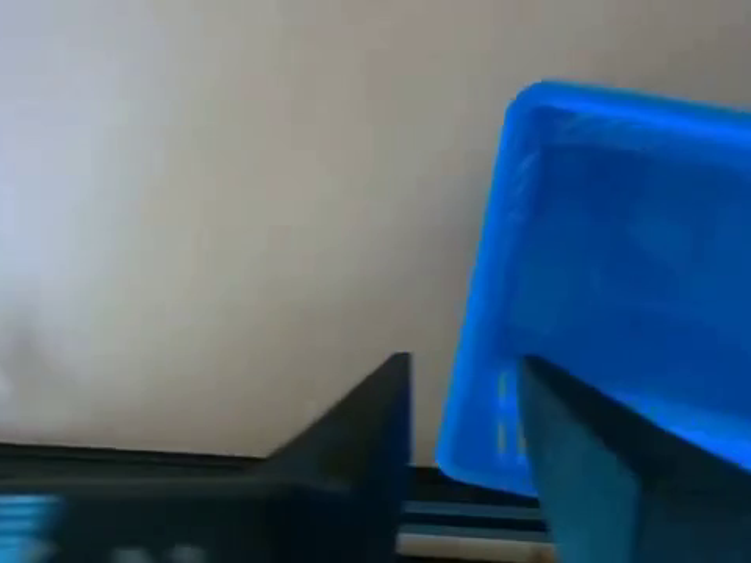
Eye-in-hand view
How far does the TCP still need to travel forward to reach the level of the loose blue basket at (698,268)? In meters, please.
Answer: 0.110
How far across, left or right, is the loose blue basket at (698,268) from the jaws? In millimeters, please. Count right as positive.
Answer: 109
